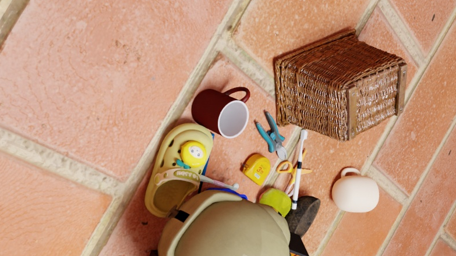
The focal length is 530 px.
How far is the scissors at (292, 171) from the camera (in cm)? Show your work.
Opposite edges: (275, 170), (307, 152)
Physical size across the view ≈ 8.6 cm
Apparent size = √((307 - 275)² + (170 - 152)²) = 37 px
Depth = focal length · physical size / apparent size = 530 · 8.6 / 37 = 123.2 cm
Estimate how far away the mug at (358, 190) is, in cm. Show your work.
Opposite edges: (331, 191), (379, 191)
Physical size across the view ≈ 12.6 cm
Apparent size = 379 - 331 = 48 px
Depth = focal length · physical size / apparent size = 530 · 12.6 / 48 = 139.1 cm
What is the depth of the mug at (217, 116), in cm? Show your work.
Opposite edges: (191, 112), (249, 112)
Physical size across the view ≈ 10.9 cm
Apparent size = 249 - 191 = 58 px
Depth = focal length · physical size / apparent size = 530 · 10.9 / 58 = 99.6 cm
